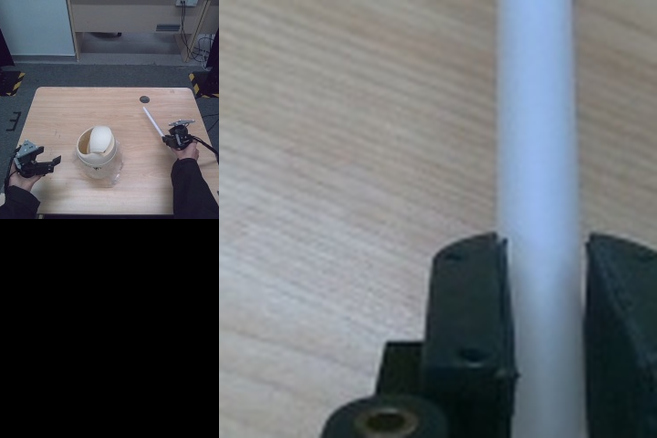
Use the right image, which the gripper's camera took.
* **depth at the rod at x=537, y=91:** 0.095 m.
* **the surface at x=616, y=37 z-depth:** 0.165 m.
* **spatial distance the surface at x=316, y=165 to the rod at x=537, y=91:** 0.075 m.
